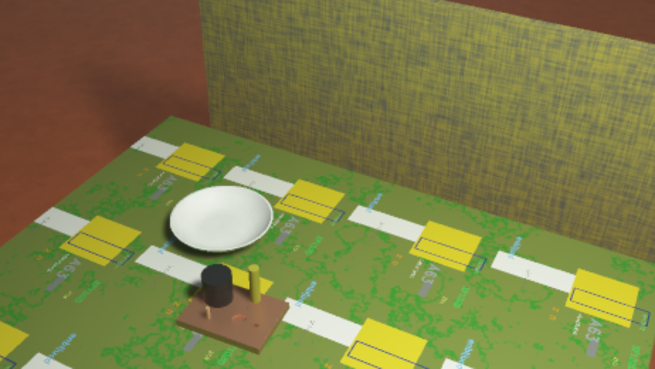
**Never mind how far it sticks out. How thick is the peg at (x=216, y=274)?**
4.1 cm

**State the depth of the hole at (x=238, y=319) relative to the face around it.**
0.4 cm

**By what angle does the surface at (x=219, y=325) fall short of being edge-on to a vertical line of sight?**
89 degrees

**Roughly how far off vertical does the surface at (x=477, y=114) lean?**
0 degrees

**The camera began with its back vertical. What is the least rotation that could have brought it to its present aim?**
37 degrees

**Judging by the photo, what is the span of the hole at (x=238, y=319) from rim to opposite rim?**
1.9 cm

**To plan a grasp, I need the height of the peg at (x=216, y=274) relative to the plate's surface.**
4.2 cm

